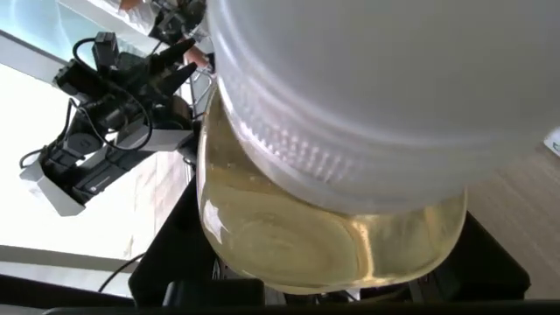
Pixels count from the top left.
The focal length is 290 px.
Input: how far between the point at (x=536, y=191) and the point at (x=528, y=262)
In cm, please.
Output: 9.0cm
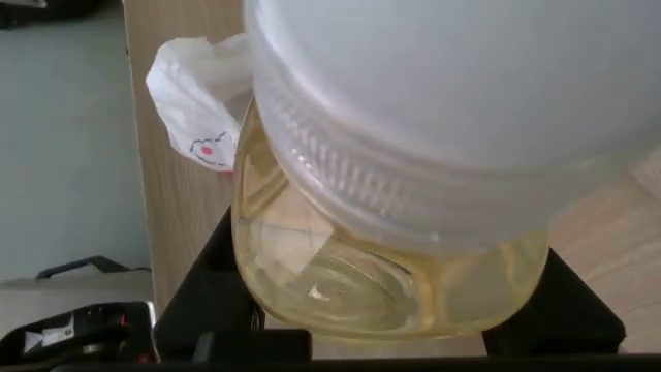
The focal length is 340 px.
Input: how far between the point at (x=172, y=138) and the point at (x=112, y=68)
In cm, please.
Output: 139.3cm
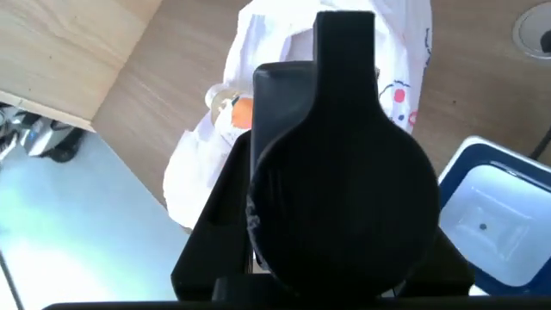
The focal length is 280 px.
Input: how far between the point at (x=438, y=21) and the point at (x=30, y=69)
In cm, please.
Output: 60.1cm
